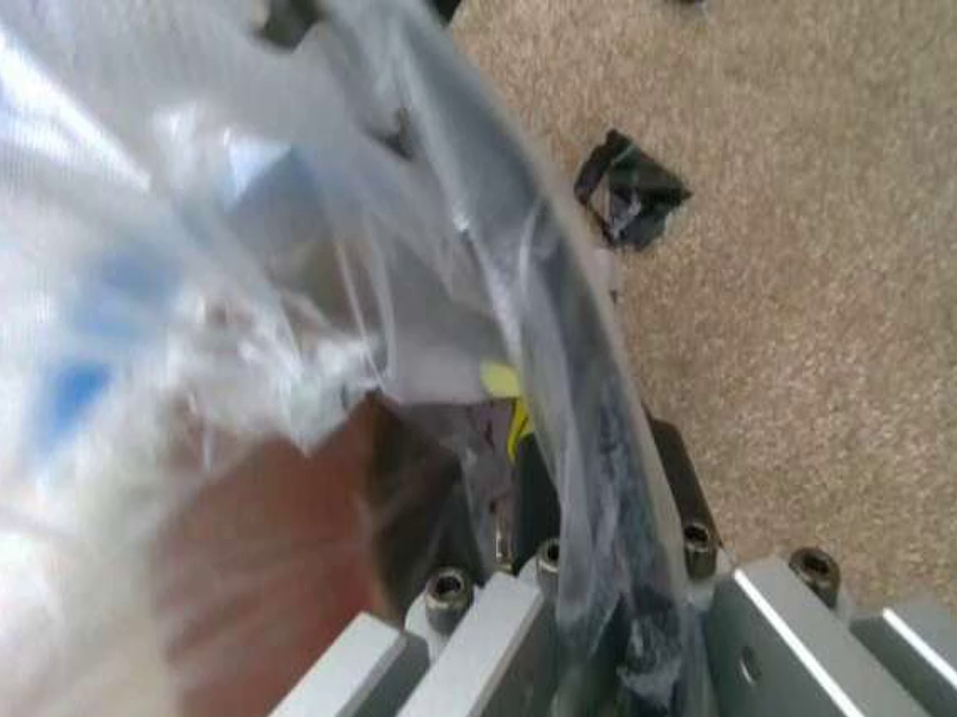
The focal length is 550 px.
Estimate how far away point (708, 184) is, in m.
0.32
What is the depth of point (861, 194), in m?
0.28
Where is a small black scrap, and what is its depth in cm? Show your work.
Position in the image: (633, 185)
Opposite edges: (582, 163), (665, 227)
Span in pixels = √((665 − 582)² + (227 − 163)²) = 105 px
Physical span ≈ 6.3 cm
Distance = focal length × physical span ÷ span in pixels = 550 × 6.3 ÷ 105 = 33.0 cm
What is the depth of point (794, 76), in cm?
29.4
